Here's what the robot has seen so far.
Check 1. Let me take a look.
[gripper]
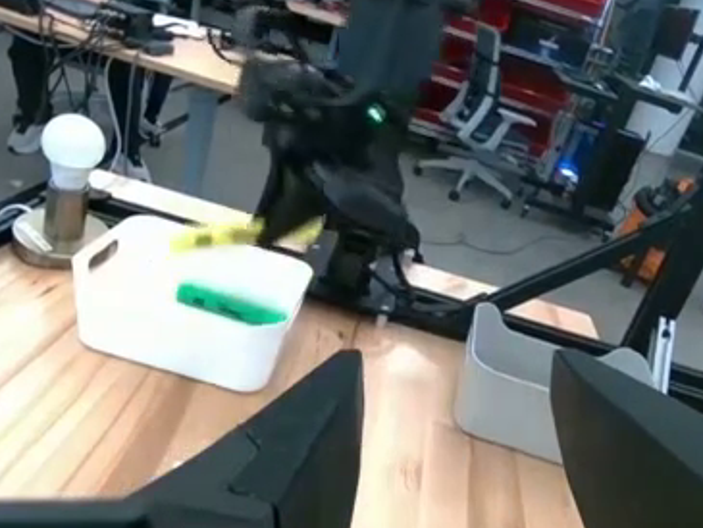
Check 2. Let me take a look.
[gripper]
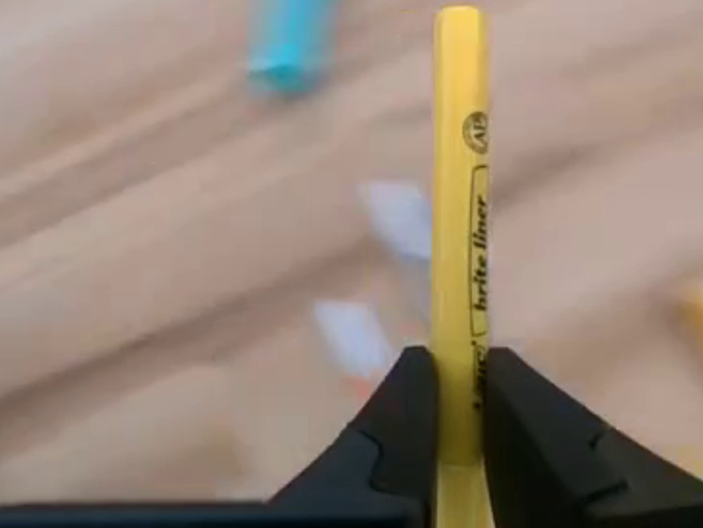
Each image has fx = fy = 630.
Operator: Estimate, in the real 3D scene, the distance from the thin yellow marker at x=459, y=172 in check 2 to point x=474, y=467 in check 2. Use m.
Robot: 0.05 m
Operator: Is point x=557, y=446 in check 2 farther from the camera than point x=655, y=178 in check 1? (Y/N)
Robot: N
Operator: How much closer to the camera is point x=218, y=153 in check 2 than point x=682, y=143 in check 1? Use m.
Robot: 3.30 m
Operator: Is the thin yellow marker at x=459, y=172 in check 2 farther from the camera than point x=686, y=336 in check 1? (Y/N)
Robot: N
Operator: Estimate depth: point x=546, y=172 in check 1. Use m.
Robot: 3.84 m
